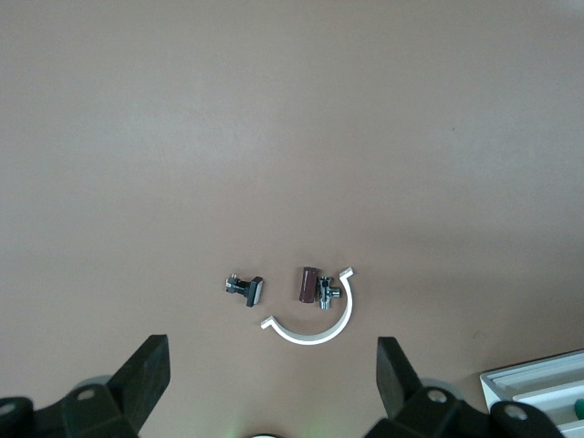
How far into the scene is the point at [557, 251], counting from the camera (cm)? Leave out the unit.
63.7
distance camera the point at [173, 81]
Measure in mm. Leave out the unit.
620
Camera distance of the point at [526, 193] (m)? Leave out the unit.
0.624
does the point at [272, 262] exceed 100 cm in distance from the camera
Nope
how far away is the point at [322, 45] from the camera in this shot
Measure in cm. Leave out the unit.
60.2
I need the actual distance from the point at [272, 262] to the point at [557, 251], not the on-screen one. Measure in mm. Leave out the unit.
521
